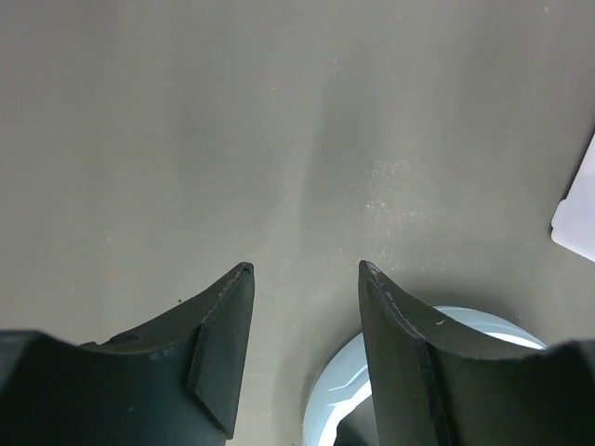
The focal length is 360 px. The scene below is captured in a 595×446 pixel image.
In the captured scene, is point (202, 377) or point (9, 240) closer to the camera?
point (202, 377)

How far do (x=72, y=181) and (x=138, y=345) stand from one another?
0.17 meters

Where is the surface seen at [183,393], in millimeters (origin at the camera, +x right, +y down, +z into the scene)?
(-22, 32, 67)

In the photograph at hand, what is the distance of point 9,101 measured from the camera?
0.18 metres

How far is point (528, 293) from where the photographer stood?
0.25 meters

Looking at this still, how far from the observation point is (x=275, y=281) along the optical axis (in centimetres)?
22.7

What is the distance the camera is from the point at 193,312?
0.301 ft

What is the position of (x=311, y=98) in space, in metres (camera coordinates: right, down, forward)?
(0.005, -0.068, 0.198)

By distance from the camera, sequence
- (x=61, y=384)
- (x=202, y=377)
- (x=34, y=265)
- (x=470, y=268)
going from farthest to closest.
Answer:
(x=470, y=268)
(x=34, y=265)
(x=202, y=377)
(x=61, y=384)

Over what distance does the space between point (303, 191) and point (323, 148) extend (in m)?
0.03

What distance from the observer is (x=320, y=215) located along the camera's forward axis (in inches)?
8.59

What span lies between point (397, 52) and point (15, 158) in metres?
0.21

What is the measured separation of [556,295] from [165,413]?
0.28 metres

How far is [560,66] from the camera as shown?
0.21m

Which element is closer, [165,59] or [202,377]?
[202,377]

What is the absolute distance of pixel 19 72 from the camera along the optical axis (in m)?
0.18

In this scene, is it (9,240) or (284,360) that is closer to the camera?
(9,240)

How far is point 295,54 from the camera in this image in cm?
19.0

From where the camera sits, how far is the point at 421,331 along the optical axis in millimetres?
78

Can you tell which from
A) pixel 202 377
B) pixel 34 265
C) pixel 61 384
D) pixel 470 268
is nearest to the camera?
pixel 61 384

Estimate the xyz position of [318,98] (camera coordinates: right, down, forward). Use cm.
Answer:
(0.9, -6.9, 19.8)

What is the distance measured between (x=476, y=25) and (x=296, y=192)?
0.443 feet

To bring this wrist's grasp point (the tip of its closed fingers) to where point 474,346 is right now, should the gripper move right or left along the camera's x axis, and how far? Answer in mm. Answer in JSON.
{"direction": "right", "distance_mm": 30}

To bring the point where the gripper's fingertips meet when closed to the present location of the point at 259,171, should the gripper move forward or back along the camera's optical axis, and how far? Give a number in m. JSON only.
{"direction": "forward", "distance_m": 0.057}

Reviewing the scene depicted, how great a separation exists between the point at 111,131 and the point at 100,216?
0.05m

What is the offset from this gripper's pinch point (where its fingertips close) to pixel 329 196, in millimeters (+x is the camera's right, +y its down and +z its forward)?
(15, -35, 66)

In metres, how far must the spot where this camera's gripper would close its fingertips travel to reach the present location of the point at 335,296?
0.09
